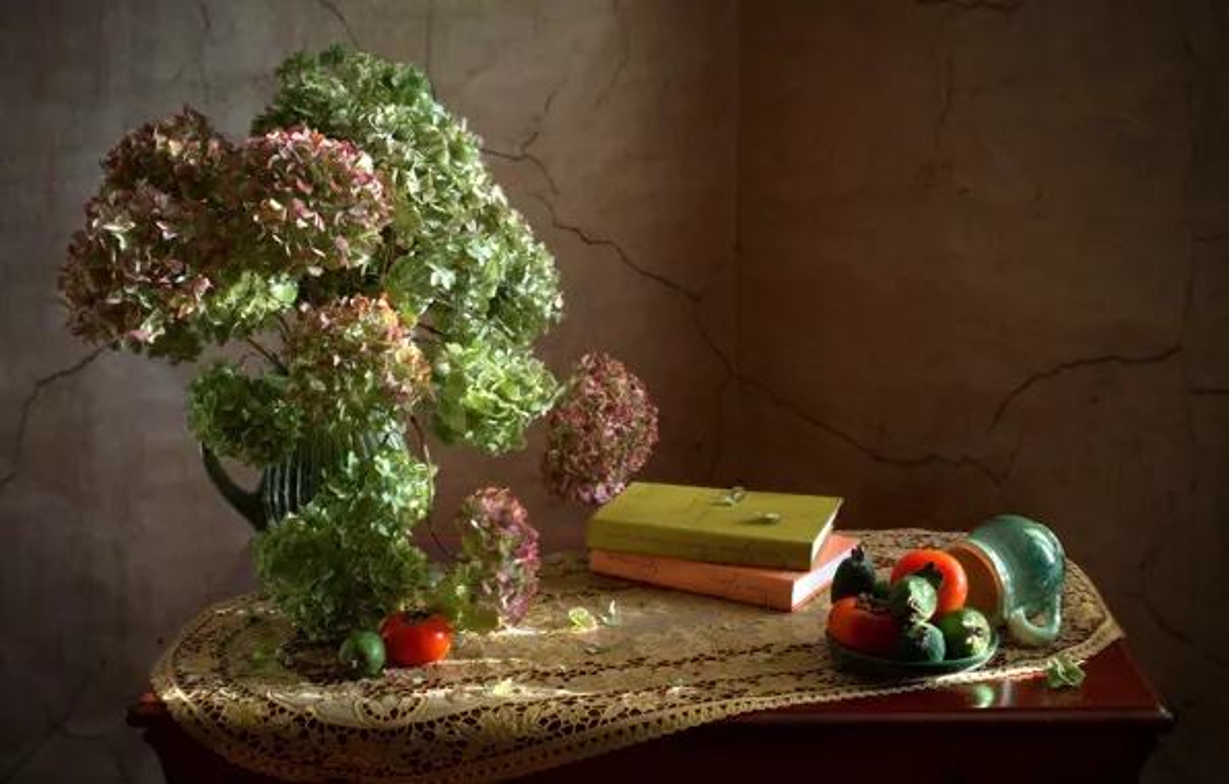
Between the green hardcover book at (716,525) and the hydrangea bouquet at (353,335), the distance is 0.38 metres.
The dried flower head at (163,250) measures 0.17 metres across.
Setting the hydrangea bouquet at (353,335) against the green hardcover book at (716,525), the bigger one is the hydrangea bouquet.
